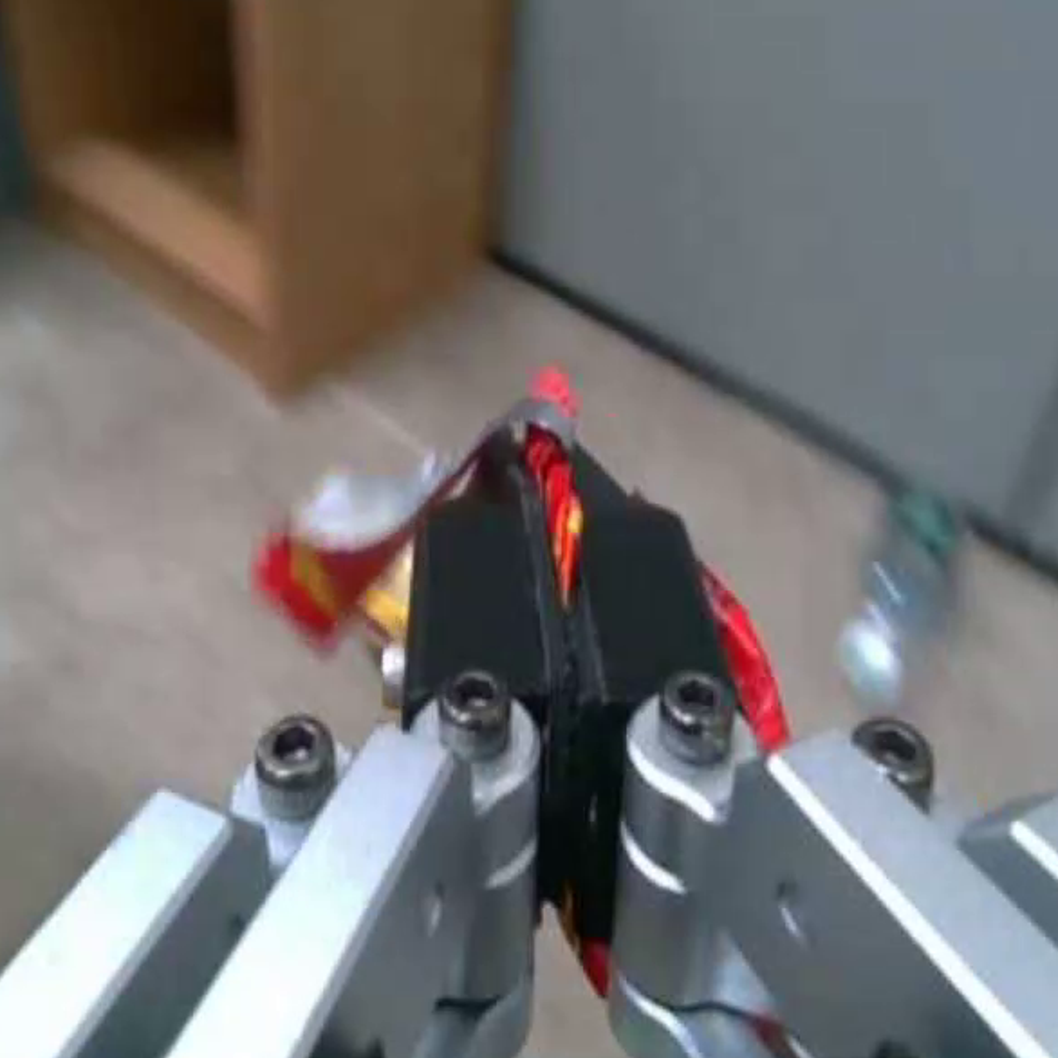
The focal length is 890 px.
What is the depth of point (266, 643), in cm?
62.1
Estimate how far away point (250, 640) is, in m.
0.622
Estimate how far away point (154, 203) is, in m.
0.915
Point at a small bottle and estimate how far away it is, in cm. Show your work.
Location: (907, 576)
Edge pixels: (866, 706), (940, 500)
Apparent size = √((940 - 866)² + (706 - 500)²) = 219 px
Real size ≈ 15.7 cm
Depth = focal length · real size / apparent size = 890 · 15.7 / 219 = 63.8 cm
